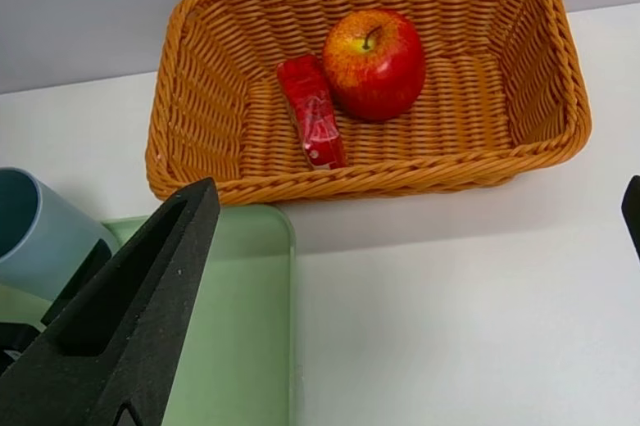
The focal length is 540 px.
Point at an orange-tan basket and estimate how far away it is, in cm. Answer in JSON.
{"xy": [494, 124], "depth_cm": 42.8}
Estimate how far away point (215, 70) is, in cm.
44.5
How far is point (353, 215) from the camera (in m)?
0.43
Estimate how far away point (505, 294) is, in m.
0.39
